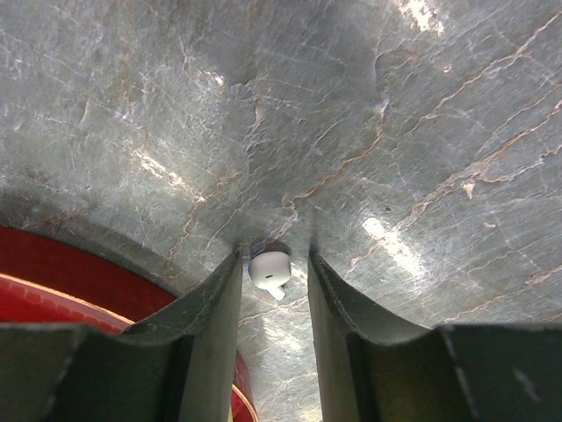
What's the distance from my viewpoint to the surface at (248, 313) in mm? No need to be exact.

180

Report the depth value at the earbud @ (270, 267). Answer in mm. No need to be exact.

141

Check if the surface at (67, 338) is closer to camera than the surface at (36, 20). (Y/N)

Y

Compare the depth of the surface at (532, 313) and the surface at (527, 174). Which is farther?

surface at (532, 313)

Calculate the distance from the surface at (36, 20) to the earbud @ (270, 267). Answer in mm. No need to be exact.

109

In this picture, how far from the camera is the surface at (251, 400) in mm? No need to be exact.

194

